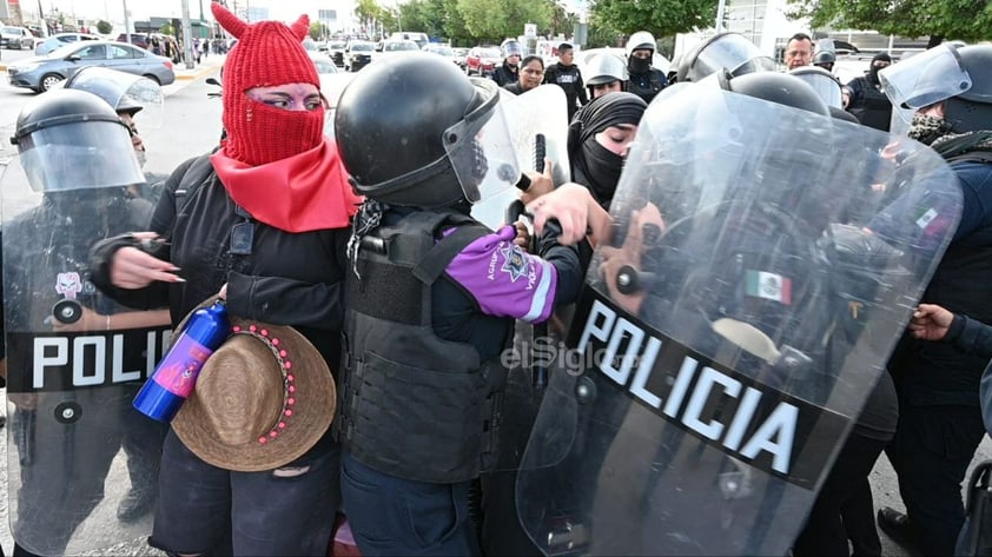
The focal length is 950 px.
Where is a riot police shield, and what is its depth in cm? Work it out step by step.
Pixel: (529, 141)
Edges: (494, 227), (555, 85)
Apparent span = sqrt((555 - 494)^2 + (227 - 85)^2) = 155 px
Real span: about 34.0 cm
Distance = focal length * real span / apparent span = 950 * 34.0 / 155 = 208.4 cm
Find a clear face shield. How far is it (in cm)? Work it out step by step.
Pixel: (79, 157)
Edges: (20, 157), (134, 156)
Apparent span = sqrt((134 - 20)^2 + (157 - 156)^2) = 114 px
Real span: about 24.8 cm
Distance = focal length * real span / apparent span = 950 * 24.8 / 114 = 206.7 cm
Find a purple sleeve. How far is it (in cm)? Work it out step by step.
Pixel: (506, 277)
Edges: (461, 252), (554, 304)
Apparent span = sqrt((554 - 461)^2 + (304 - 252)^2) = 107 px
Real span: about 18.4 cm
Distance = focal length * real span / apparent span = 950 * 18.4 / 107 = 163.4 cm
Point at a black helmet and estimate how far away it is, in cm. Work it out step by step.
Pixel: (415, 131)
Edges: (337, 107), (518, 176)
Apparent span = sqrt((518 - 337)^2 + (176 - 107)^2) = 194 px
Real span: about 34.6 cm
Distance = focal length * real span / apparent span = 950 * 34.6 / 194 = 169.4 cm
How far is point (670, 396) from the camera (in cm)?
149.2
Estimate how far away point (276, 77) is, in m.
1.906
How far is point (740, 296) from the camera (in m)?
1.466
